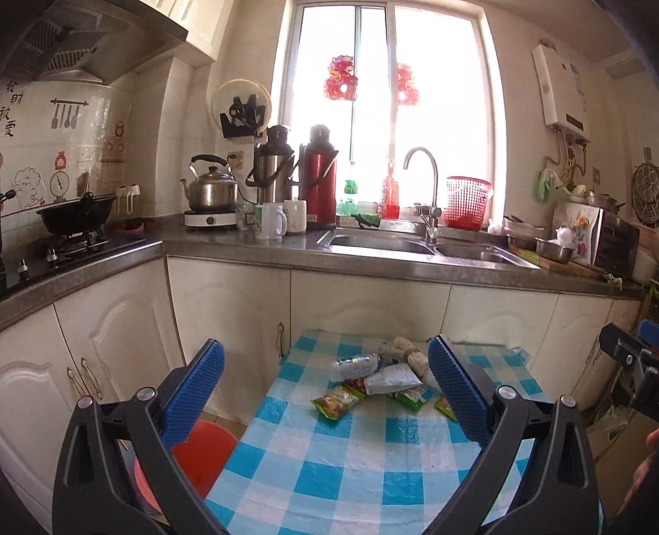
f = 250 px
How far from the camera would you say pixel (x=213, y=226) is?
Depth: 847 mm.
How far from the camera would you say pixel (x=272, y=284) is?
Depth: 641 mm.
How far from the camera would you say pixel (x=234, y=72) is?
Depth: 934 mm.
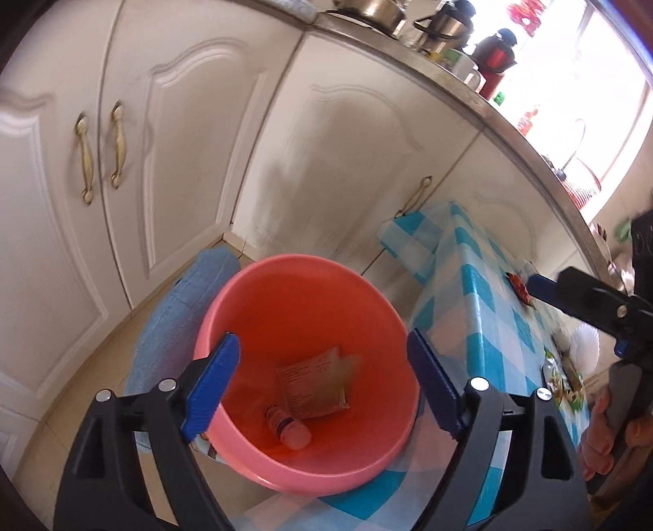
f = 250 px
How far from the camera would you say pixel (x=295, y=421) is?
Depth: 286 mm.
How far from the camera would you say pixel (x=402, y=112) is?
Depth: 414 mm.
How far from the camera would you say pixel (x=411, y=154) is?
Depth: 458 mm.
